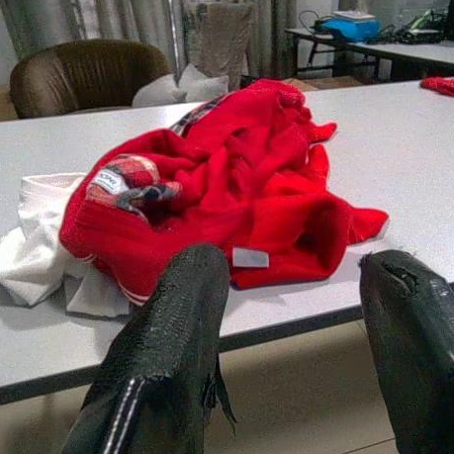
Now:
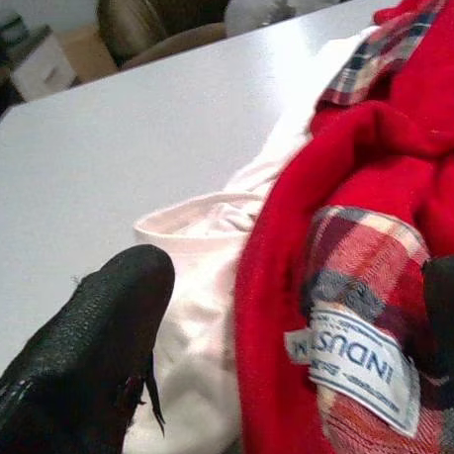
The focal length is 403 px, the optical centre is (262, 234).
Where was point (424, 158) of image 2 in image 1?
[190, 159]
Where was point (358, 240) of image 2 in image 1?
[125, 159]
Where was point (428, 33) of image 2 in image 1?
[213, 109]
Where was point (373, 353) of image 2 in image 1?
[116, 183]
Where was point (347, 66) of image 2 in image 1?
[178, 123]
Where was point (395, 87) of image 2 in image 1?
[190, 131]
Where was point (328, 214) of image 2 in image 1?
[120, 154]
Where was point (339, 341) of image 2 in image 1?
[104, 179]
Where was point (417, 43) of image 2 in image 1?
[207, 113]
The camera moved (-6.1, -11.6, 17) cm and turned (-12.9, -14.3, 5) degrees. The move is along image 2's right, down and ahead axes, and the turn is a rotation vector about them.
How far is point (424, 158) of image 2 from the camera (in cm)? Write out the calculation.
Match in image 1: (190, 159)
Lens distortion: small
Corrected for the turn = (190, 159) rotated by (12.9, 14.3, -5) degrees = (280, 64)
Parallax in x = 280 − 424 = -144 px
Pixels from centre = 280 − 262 = 18 px
Depth = (focal length × move right − pixels from centre × move ahead) ÷ parallax = (403 × (-6.1) − 18 × 17) ÷ (-144) = (-2458.3 − 306) ÷ (-144) = -2764.3 ÷ (-144) = 19.2 cm
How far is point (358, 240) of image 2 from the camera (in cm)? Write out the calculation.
Match in image 1: (125, 159)
Lens distortion: small
Corrected for the turn = (125, 159) rotated by (12.9, 14.3, -5) degrees = (215, 74)
Parallax in y = 74 − 240 = -166 px
Pixels from centre = 74 − 234 = -160 px
Depth = (focal length × move down − pixels from centre × move ahead) ÷ parallax = (403 × (-11.6) − (-160) × 17) ÷ (-166) = (-4674.8 − (-2720)) ÷ (-166) = -1954.8 ÷ (-166) = 11.8 cm
